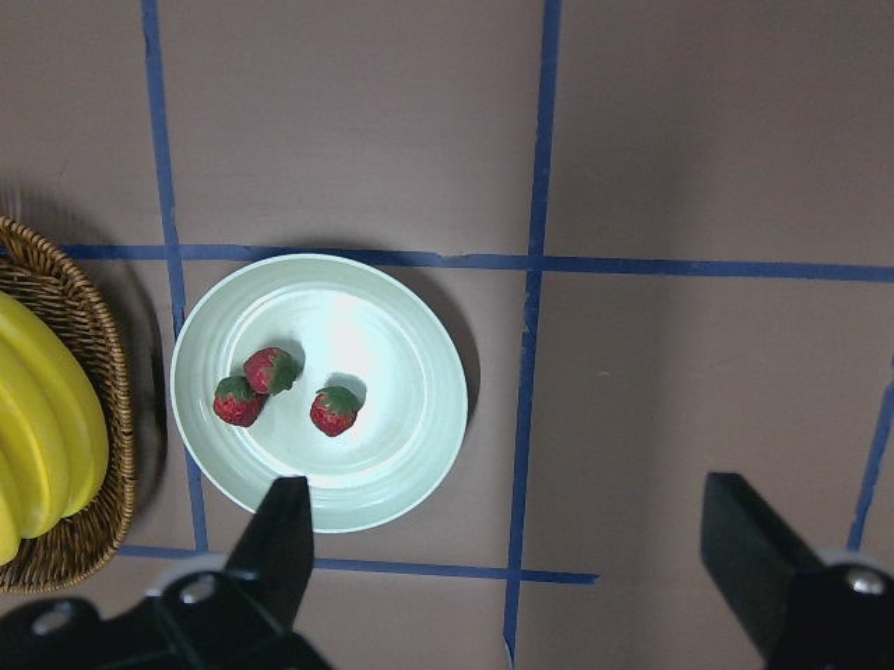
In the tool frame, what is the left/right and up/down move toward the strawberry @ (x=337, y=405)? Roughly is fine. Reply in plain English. The gripper should go 9 centimeters to the left and 6 centimeters down.
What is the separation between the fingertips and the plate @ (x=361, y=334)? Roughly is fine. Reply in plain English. Distance is 28 centimeters.
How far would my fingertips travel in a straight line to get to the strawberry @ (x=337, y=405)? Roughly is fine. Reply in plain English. 28 centimeters away.
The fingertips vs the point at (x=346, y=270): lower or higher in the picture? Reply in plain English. The fingertips are lower in the picture.
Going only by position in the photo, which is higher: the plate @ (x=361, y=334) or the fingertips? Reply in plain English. The plate @ (x=361, y=334) is higher in the photo.
